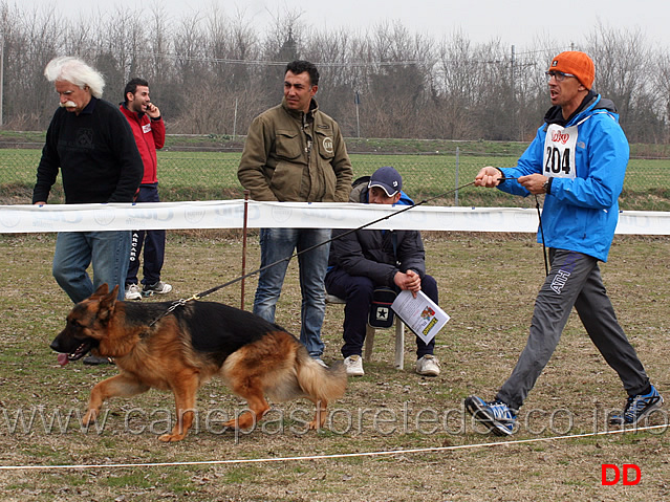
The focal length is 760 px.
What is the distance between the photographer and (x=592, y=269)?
14.9 feet

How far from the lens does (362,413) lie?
4.82m

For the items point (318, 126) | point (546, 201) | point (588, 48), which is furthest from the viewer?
point (588, 48)

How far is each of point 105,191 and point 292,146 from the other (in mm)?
1498

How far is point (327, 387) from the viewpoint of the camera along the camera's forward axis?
450 cm

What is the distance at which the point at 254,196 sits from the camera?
578 centimetres

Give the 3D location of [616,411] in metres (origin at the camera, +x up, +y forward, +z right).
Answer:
(-1.02, 4.86, 1.78)

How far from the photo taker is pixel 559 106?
181 inches

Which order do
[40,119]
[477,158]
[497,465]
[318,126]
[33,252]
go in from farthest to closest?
[40,119] > [477,158] > [33,252] > [318,126] > [497,465]

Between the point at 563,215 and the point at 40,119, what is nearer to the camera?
the point at 563,215

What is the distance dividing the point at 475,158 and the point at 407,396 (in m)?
24.6

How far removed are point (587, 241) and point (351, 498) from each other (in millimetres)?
2073

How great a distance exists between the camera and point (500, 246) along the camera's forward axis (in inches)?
553

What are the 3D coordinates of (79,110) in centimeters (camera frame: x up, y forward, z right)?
(104, 564, -189)

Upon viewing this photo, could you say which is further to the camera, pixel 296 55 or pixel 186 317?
pixel 296 55

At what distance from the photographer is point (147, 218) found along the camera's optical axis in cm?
708

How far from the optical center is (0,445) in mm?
4007

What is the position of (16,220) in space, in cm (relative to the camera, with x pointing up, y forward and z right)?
(27, 681, -284)

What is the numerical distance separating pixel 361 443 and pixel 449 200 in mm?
13617

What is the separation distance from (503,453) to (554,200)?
1.52 meters

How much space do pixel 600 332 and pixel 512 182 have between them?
106 centimetres

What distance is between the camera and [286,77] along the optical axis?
5.66 metres
